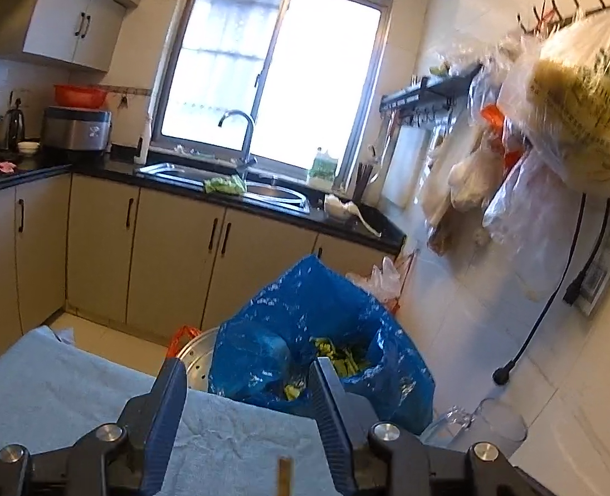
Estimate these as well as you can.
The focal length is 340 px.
> Point <456, 291> — depth (m)?
0.86
> Point <5, 156> — depth (m)?
1.00
> Point <302, 142> — depth (m)?
1.85
